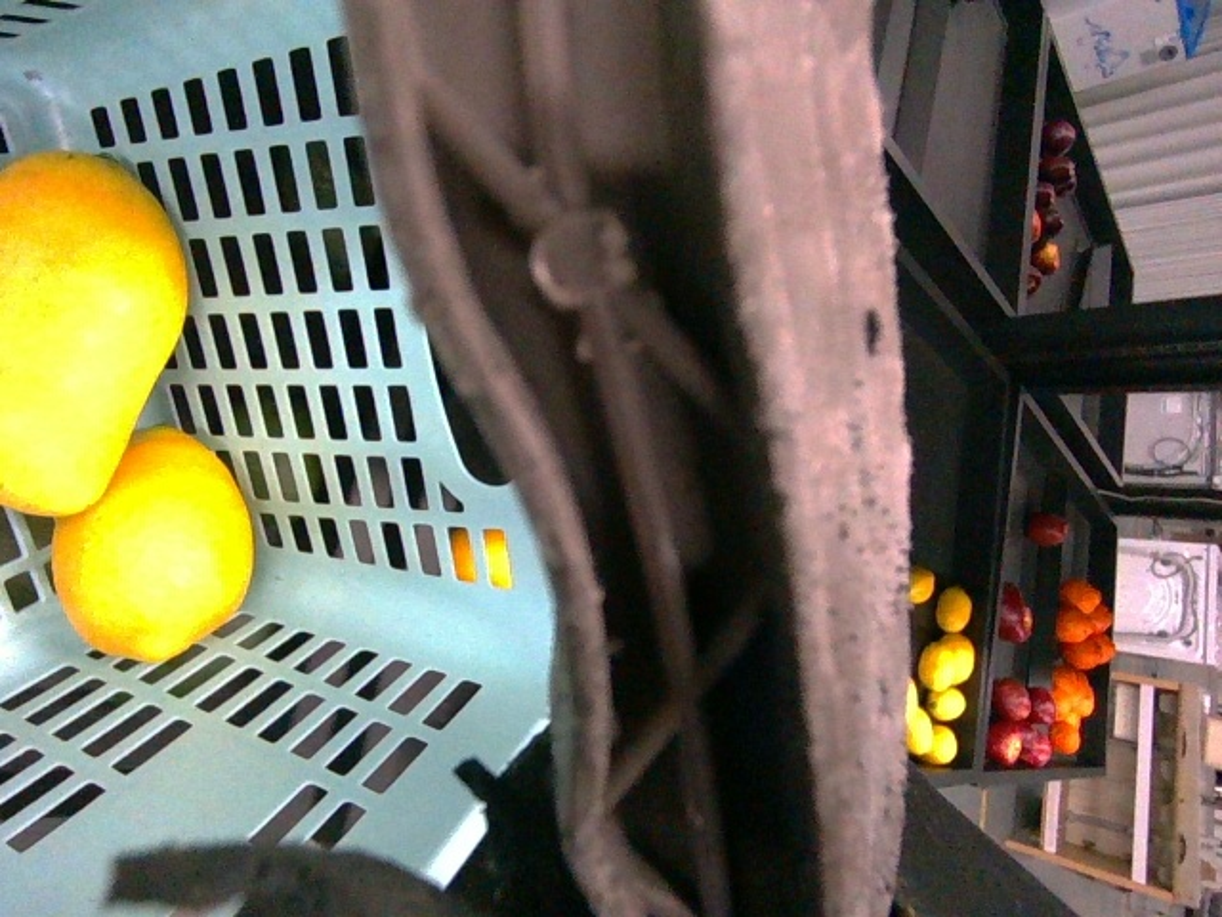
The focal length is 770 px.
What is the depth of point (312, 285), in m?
0.258
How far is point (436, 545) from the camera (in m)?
0.280
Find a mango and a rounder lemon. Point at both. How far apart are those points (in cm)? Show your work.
Mango: pixel (77, 327), depth ≈ 21.9 cm
Rounder lemon: pixel (153, 547), depth ≈ 25.1 cm
Gap in the image plane ≈ 6.7 cm
Depth gap = 25.1 - 21.9 = 3.2 cm
Total distance = sqrt(gap in the image plane^2 + depth gap^2) = sqrt(6.7^2 + 3.2^2) = 7.4 cm
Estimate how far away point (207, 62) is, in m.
0.235
